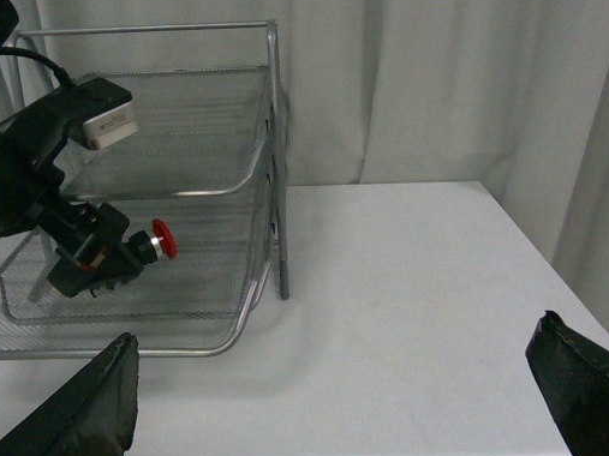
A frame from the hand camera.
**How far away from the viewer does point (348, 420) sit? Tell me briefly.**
Point (348, 420) sits about 392 millimeters away.

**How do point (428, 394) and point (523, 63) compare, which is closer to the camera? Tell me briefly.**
Looks like point (428, 394).

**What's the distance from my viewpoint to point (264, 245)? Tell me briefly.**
Its depth is about 442 millimeters.

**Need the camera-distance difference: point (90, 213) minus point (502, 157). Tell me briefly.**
-407 millimeters.

